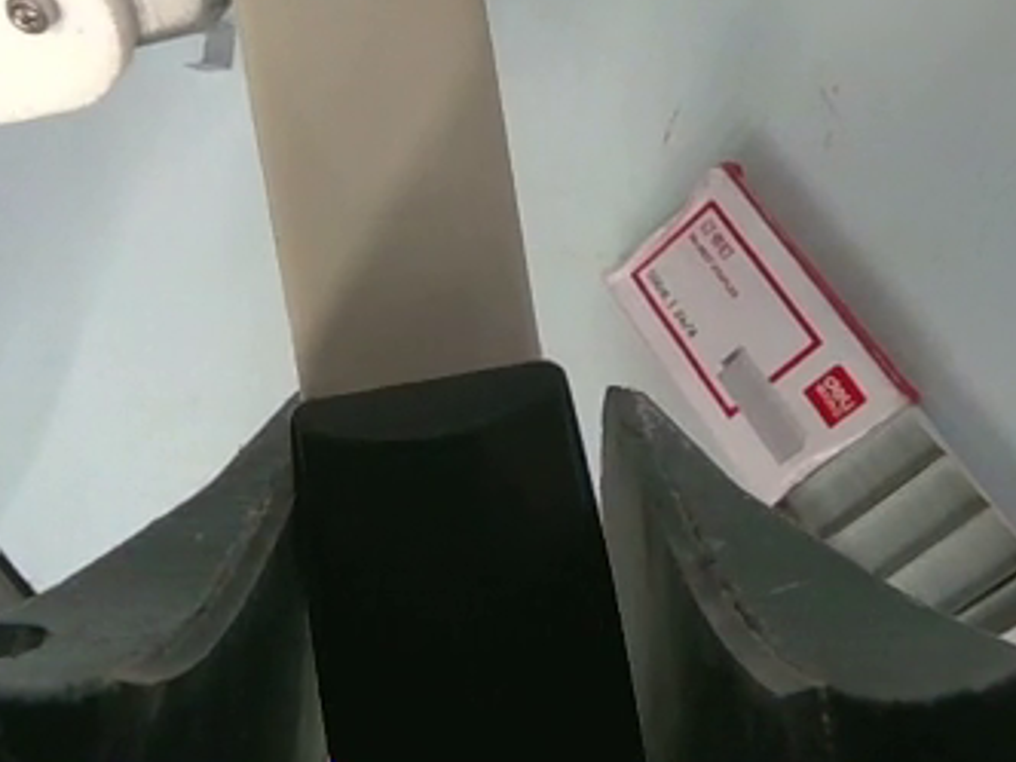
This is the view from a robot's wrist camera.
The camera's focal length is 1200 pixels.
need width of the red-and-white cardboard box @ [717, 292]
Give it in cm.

4.0 centimetres

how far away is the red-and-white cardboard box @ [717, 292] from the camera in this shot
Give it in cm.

27.5 centimetres

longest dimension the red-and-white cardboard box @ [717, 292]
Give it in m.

0.065 metres

